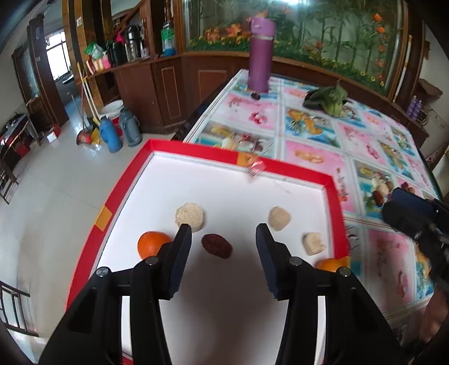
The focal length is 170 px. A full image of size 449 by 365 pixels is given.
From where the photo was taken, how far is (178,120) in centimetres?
148.4

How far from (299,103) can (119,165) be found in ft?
4.58

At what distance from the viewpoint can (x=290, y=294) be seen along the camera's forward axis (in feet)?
0.21

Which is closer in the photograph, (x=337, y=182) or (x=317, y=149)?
(x=337, y=182)

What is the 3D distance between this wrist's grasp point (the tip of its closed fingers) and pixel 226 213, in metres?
0.06

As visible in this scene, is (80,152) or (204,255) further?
(80,152)

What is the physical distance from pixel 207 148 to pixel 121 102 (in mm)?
1660

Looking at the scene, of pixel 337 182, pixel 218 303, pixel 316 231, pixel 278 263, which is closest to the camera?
pixel 278 263

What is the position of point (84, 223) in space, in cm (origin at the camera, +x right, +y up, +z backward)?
(-100.5, -28.1, -92.9)

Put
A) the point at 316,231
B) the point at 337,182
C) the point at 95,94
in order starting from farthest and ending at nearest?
the point at 95,94
the point at 337,182
the point at 316,231

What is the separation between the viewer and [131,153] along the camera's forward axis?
1.36 m

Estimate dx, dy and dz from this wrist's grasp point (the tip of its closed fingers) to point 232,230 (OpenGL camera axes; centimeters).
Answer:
(1.1, -1.3, -4.6)

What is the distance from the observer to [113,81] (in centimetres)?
137.8

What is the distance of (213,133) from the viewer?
0.28 metres

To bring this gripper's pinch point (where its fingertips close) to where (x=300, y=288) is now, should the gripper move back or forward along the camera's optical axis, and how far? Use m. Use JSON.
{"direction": "back", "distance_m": 0.074}

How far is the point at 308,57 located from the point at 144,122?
1.51 meters

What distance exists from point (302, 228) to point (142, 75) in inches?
56.57

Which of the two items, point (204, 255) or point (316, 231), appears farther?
point (316, 231)

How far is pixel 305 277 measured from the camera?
62 millimetres

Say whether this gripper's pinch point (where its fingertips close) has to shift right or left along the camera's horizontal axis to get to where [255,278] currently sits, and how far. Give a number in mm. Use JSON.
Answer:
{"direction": "right", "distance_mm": 31}

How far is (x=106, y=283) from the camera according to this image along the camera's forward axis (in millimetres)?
55

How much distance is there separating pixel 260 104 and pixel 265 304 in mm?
393

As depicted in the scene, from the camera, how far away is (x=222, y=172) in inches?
8.80

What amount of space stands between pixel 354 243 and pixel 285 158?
0.553ft

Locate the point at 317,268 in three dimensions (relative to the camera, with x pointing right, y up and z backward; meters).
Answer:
(0.095, -0.083, -0.139)

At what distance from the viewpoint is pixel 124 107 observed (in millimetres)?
1324

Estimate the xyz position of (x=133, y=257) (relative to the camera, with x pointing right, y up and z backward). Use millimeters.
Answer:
(-91, -74, -148)
